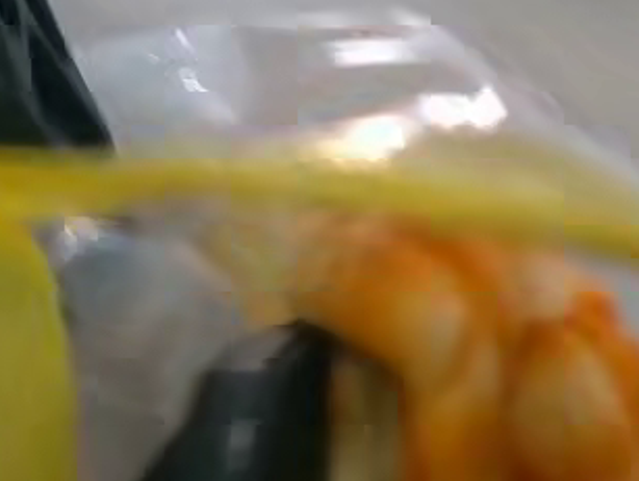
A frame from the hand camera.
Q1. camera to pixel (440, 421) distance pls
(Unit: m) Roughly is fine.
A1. ~0.09 m

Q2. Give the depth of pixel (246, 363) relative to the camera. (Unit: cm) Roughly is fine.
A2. ~9 cm

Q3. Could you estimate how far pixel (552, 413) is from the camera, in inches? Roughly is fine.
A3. ~3 in

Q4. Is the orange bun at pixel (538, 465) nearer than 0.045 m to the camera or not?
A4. no

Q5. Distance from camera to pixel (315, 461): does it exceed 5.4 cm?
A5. yes

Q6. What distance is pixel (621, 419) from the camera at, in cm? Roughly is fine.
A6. ~9 cm

